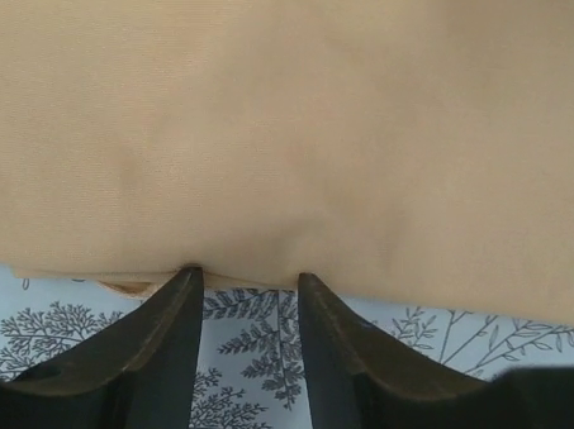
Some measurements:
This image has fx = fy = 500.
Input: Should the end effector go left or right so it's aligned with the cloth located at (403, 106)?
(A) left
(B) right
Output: (B)
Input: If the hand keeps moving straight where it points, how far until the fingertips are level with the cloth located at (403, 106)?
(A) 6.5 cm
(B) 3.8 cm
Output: (B)
